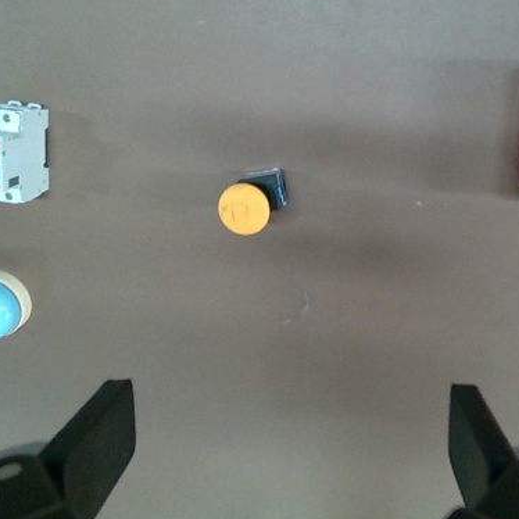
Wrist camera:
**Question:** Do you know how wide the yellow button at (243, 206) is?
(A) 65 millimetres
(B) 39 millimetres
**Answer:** (B)

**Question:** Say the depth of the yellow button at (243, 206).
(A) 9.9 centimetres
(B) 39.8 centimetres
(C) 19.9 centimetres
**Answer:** (B)

